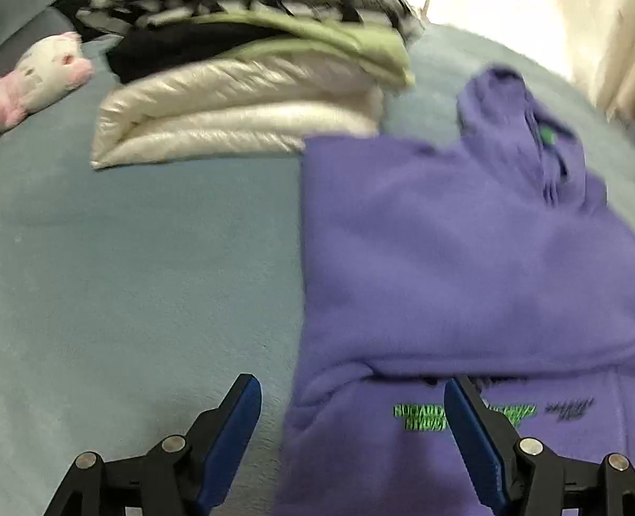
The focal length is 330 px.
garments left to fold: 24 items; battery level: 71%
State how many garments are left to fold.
There are 24 items left to fold.
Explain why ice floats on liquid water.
Ice floats because water expands as it freezes, making ice less dense than liquid water.
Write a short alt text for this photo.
Robot gripper fingers reach toward a purple hooded top near a pile of folded clothes.
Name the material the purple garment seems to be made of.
Soft fleece or cotton fabric
What depth does the camera see the purple zip hoodie at (456, 255) at? No need to be exact.
18 cm
How far is the spot at (417, 121) from me, looking through this camera? No need to be exact.
35 cm
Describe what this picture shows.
A purple hooded top lies partly folded on a blue-grey surface in front of two dark gripper fingers, with a stack of folded clothes and a pink and white plush toy behind it.
